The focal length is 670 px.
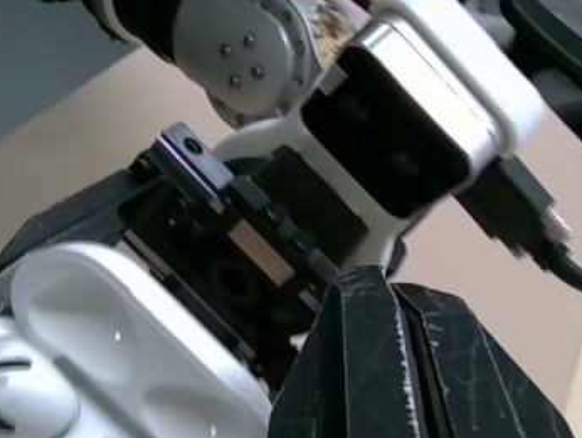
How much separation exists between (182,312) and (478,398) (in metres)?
0.064

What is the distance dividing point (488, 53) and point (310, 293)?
7.0 centimetres

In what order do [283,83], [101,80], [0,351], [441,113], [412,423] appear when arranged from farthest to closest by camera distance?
[101,80], [283,83], [441,113], [0,351], [412,423]

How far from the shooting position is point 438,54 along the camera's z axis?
148 mm

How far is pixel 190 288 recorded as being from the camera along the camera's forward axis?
6.47 inches

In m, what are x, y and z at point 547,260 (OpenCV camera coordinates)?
(0.071, 0.011, 0.179)

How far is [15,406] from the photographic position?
0.105 m

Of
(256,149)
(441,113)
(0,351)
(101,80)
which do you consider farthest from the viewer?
(101,80)

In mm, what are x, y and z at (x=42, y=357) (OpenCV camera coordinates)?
(-41, 23, 112)

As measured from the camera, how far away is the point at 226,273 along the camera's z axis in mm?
166

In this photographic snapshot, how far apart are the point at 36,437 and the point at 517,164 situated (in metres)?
0.131

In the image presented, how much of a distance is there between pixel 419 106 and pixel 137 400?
0.083 m

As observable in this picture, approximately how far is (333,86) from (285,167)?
0.093 feet

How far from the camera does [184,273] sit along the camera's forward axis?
16.4 cm

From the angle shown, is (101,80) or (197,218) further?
(101,80)

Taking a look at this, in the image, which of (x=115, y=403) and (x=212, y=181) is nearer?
(x=115, y=403)

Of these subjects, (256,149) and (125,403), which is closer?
(125,403)

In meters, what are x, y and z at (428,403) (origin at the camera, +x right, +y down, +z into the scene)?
(0.014, 0.019, 0.066)

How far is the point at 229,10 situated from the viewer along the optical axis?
0.259 metres

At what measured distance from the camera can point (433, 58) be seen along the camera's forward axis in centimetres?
14.7

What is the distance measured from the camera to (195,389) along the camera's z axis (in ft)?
0.374

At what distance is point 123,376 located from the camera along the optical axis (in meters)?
0.115

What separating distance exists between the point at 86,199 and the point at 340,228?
6.3 centimetres
